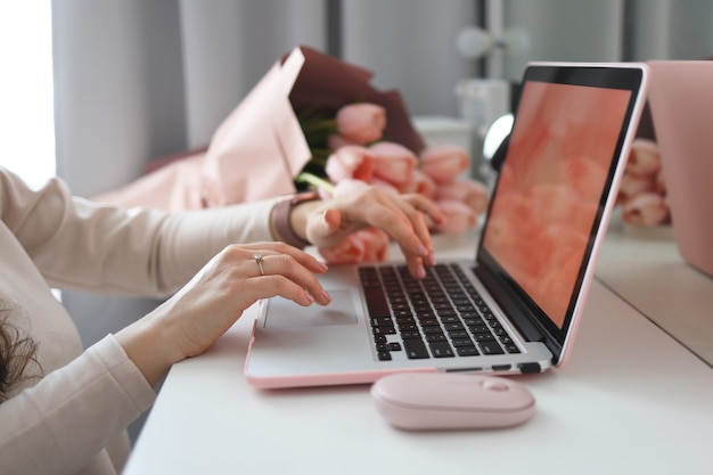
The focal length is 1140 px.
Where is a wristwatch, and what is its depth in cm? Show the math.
Pixel: (284, 218)
Edge pixels: (284, 242), (297, 193)
Size in pixels = sqrt((297 - 284)**2 + (242 - 193)**2) = 51 px
True size ~ 4.5 cm
Distance = focal length * true size / size in pixels = 1140 * 4.5 / 51 = 100.6 cm
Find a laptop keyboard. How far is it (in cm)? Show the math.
Pixel: (429, 314)
Edge pixels: (365, 294), (518, 349)
Size in pixels = sqrt((518 - 365)**2 + (349 - 294)**2) = 163 px
True size ~ 11.8 cm
Distance = focal length * true size / size in pixels = 1140 * 11.8 / 163 = 82.5 cm
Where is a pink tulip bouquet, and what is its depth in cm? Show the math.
Pixel: (314, 153)
Edge pixels: (92, 197), (465, 153)
Size in pixels = sqrt((465 - 92)**2 + (197 - 153)**2) = 376 px
True size ~ 36.9 cm
Distance = focal length * true size / size in pixels = 1140 * 36.9 / 376 = 111.9 cm
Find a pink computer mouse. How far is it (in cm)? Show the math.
Pixel: (451, 401)
Edge pixels: (371, 395), (534, 404)
Size in pixels = sqrt((534 - 371)**2 + (404 - 395)**2) = 163 px
True size ~ 9.8 cm
Distance = focal length * true size / size in pixels = 1140 * 9.8 / 163 = 68.5 cm
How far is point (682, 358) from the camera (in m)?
0.787
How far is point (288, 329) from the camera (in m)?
0.813
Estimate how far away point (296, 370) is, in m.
0.743
